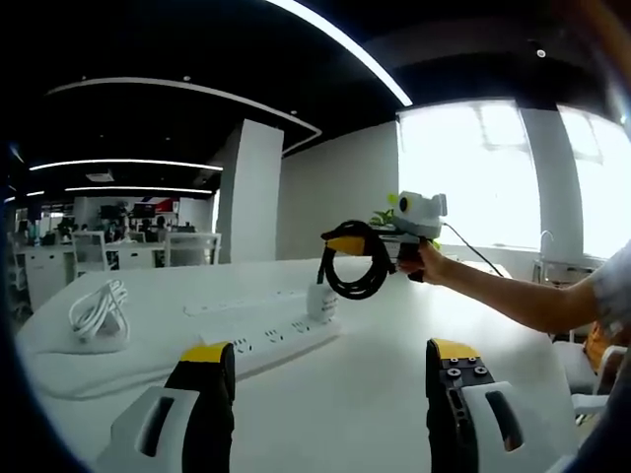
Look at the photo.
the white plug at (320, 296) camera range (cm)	29
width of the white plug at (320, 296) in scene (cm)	4
